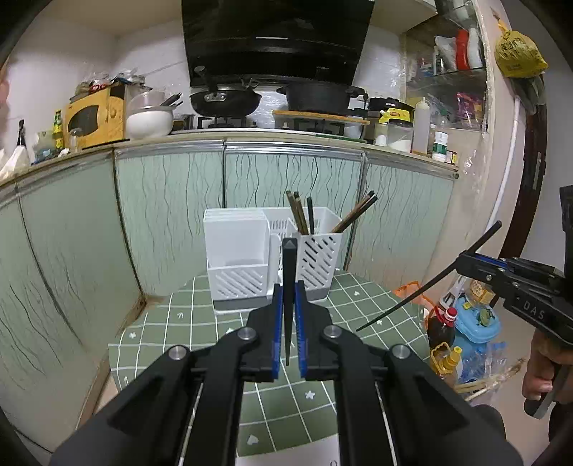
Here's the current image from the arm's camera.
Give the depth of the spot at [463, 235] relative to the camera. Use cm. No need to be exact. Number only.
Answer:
66
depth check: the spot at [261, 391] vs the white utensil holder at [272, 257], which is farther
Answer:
white utensil holder at [272, 257]
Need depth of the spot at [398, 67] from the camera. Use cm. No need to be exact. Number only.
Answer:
92
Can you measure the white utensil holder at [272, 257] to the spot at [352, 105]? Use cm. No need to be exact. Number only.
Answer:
113
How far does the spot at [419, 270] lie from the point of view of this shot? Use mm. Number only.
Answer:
864
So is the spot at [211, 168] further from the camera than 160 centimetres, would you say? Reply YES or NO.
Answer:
NO.
